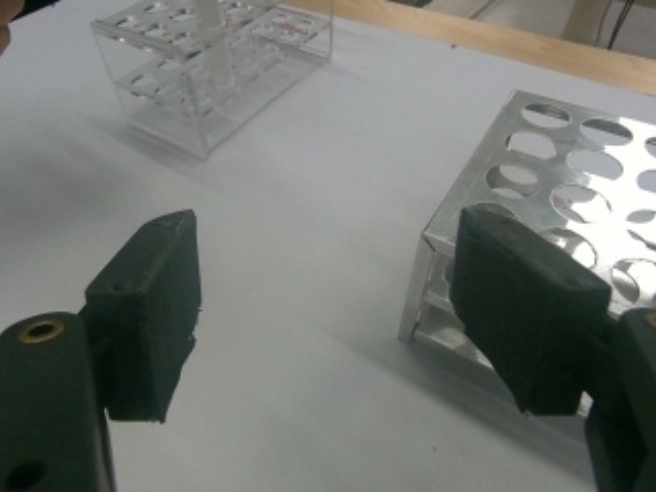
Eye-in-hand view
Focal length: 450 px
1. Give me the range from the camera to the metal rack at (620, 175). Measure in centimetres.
16.8 centimeters
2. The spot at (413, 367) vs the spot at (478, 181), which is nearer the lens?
The spot at (478, 181)
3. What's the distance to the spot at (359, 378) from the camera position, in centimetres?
19.5 centimeters
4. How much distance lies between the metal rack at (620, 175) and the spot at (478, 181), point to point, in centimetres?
5.1 centimeters
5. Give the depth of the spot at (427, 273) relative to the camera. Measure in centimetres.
16.4 centimeters
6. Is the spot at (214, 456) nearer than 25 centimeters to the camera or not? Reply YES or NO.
YES
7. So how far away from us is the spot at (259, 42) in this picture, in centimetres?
32.2 centimeters
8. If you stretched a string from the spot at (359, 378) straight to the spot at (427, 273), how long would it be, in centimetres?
6.0 centimeters
